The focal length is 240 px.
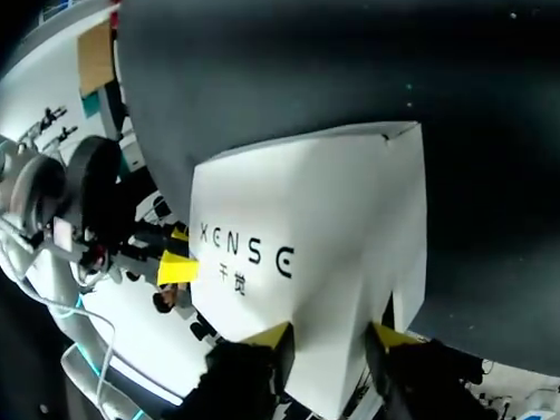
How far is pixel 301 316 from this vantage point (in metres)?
0.11

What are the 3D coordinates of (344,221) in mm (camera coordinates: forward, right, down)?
(94, 26, 5)

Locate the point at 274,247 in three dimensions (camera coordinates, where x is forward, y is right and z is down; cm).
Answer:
(12.7, -0.3, 2.1)

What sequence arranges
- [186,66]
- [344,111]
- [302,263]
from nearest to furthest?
[302,263]
[344,111]
[186,66]

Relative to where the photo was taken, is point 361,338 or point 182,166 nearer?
point 361,338

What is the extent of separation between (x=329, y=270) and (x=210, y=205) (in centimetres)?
12.5

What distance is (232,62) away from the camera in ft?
0.57

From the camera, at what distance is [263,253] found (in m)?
0.14

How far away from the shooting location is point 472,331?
131 mm

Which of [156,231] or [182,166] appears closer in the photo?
[156,231]

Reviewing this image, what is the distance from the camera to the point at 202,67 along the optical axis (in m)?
0.21

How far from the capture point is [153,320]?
265.3 cm

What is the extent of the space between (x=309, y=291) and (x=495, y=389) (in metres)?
2.45

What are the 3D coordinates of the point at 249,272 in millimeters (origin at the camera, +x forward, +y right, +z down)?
(147, -21, 40)

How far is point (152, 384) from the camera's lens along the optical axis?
7.320 feet

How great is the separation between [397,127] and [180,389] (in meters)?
3.94

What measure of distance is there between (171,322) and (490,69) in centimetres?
366.5

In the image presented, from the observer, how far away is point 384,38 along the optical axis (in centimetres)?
8.9

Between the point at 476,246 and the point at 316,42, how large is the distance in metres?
0.16

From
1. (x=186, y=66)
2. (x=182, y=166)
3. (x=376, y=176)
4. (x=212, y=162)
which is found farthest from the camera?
(x=182, y=166)

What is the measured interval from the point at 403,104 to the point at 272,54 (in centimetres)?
10.0

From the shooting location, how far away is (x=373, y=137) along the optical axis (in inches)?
3.35

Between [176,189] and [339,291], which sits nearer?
[339,291]
